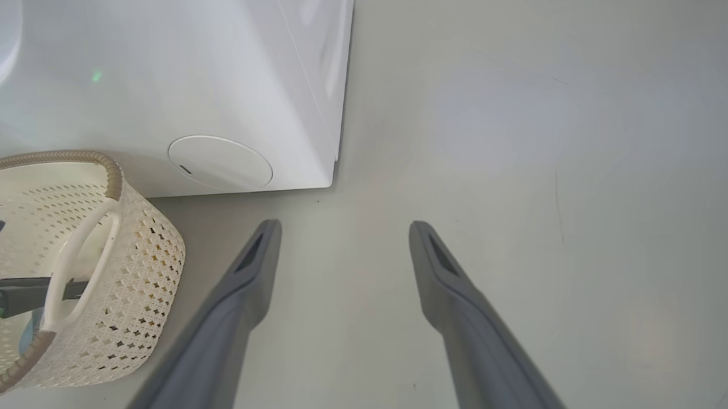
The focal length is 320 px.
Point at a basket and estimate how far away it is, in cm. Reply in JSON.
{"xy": [84, 231], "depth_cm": 23.9}
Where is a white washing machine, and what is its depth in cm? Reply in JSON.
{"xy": [148, 52], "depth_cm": 21.4}
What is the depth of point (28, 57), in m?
0.222
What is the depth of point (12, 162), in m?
0.340
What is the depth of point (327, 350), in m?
0.288
